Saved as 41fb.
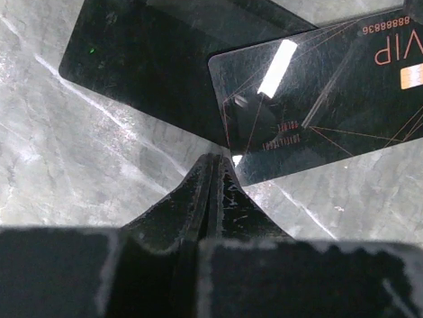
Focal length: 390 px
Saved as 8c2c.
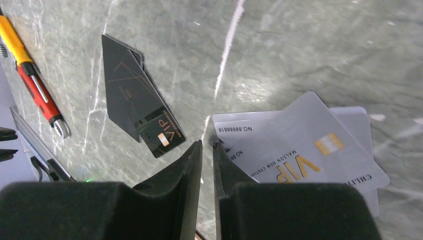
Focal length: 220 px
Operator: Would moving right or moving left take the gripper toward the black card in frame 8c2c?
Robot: left
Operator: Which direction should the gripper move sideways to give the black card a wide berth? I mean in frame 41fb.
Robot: left
